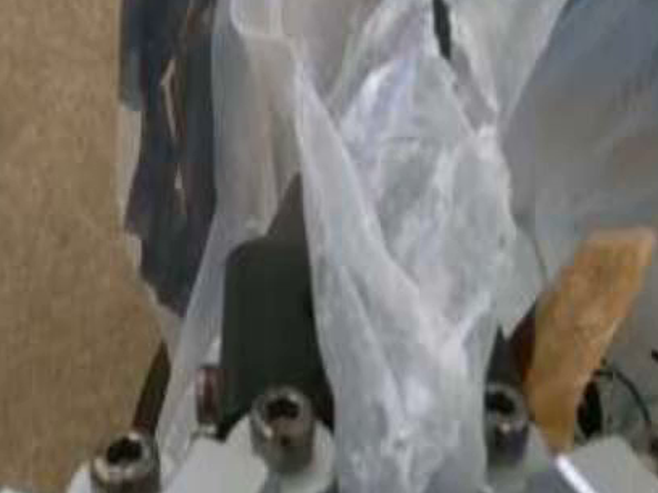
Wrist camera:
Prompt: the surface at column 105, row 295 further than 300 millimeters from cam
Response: Yes.

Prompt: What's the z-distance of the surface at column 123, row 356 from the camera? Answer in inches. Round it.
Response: 16 inches.

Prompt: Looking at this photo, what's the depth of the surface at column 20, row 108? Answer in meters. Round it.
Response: 0.45 meters.

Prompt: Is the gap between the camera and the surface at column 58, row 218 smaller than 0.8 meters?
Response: Yes.

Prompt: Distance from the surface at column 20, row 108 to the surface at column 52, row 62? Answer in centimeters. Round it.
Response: 4 centimeters.

